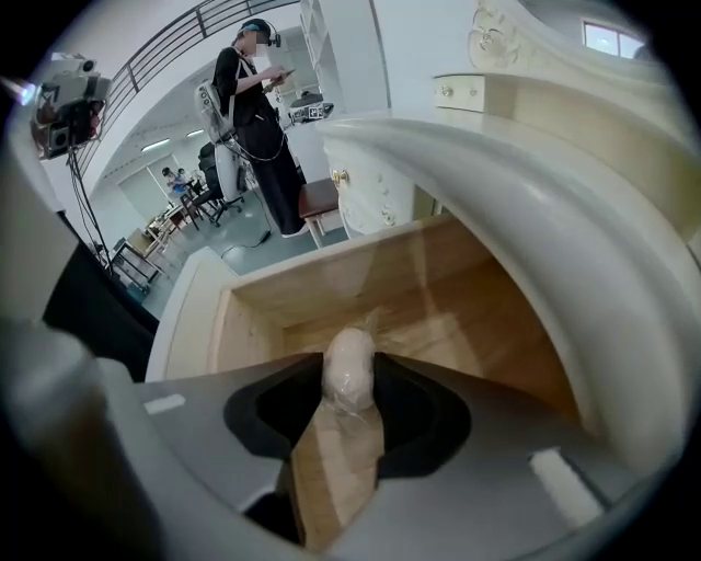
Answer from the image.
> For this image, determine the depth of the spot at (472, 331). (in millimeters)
127
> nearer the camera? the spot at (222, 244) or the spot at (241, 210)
spot at (222, 244)
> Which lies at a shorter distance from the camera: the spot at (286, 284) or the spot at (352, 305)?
spot at (286, 284)
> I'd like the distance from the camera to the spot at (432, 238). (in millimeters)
115
